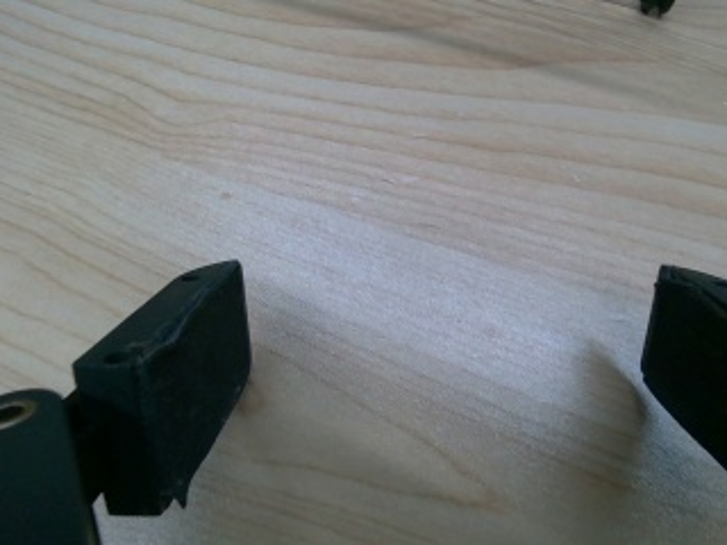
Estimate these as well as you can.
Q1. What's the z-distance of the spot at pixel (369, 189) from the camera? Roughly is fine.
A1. About 12cm from the camera.

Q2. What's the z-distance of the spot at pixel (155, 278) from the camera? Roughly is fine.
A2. About 12cm from the camera.

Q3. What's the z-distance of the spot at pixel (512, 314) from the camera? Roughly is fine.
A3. About 11cm from the camera.

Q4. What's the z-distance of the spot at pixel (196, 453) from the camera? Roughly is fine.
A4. About 8cm from the camera.

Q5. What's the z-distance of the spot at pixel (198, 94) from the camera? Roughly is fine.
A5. About 14cm from the camera.

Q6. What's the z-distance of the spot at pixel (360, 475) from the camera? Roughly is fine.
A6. About 9cm from the camera.

